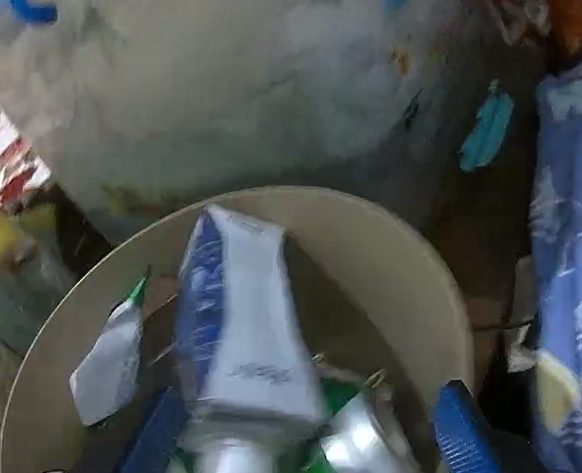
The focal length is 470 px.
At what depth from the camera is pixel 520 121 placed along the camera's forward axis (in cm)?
56.5

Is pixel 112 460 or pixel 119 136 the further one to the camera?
pixel 119 136

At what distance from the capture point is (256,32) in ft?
0.813

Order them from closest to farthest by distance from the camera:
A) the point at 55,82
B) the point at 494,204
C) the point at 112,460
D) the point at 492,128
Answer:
the point at 112,460 → the point at 55,82 → the point at 494,204 → the point at 492,128

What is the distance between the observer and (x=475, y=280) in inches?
16.61

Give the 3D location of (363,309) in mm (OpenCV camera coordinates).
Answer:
(35, 35, 223)

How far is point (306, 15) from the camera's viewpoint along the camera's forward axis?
24.2 centimetres

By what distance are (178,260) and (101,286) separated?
0.154 ft

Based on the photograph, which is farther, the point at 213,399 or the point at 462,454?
the point at 213,399

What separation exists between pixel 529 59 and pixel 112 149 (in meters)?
0.667

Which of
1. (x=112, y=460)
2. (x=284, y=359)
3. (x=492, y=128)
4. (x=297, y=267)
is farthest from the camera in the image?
(x=492, y=128)

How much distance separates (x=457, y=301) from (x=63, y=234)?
543 millimetres

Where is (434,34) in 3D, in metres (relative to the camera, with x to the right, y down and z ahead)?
(0.131, -0.192, 0.400)

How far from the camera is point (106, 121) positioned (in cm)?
34.8

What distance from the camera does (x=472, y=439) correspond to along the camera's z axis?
0.291 ft

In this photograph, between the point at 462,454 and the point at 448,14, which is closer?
the point at 462,454

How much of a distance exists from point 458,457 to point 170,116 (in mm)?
284

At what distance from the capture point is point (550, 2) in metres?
0.680

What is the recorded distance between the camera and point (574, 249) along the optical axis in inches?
12.74

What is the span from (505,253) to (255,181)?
26.0 cm

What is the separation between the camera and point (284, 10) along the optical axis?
236 mm

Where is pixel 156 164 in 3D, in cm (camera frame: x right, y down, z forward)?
(-10.7, -5.9, 36.3)

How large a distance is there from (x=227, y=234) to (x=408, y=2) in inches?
10.08
